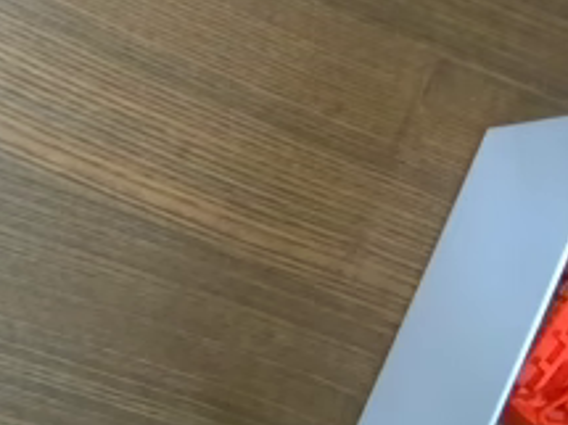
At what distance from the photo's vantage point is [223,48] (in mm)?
324

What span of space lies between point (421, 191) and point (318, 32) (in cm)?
7.4

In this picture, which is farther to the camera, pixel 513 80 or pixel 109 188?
pixel 513 80

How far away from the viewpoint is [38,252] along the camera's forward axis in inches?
12.18

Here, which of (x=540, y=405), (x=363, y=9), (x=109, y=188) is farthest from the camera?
(x=363, y=9)

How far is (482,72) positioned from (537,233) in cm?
9.6

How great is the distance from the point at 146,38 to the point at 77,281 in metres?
0.09

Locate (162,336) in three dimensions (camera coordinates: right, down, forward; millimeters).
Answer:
(-46, 46, 319)

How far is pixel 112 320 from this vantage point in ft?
1.03

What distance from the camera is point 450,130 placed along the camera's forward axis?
0.34 meters

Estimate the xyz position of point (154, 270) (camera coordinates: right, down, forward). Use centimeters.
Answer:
(-4.9, 2.2, 31.9)

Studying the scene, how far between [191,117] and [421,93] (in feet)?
0.30

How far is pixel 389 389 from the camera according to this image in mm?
322

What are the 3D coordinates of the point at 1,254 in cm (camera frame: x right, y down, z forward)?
(-10.3, 1.5, 30.7)

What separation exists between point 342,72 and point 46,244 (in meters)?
0.13

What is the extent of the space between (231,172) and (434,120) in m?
0.08

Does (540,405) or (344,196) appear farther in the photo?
(344,196)

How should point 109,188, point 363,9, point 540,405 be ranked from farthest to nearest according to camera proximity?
point 363,9 → point 109,188 → point 540,405

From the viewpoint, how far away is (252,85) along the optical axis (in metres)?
0.33

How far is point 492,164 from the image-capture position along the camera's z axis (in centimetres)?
32.5

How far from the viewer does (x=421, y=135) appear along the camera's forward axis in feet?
1.12

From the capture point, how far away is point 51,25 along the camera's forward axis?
12.20 inches
